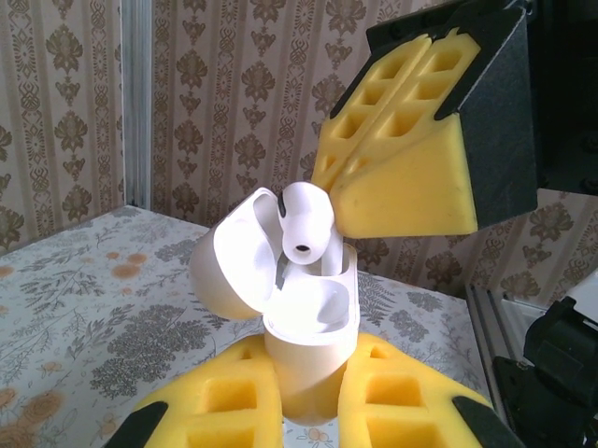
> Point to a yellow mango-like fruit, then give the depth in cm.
no yellow mango-like fruit in this image
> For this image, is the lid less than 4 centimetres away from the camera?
no
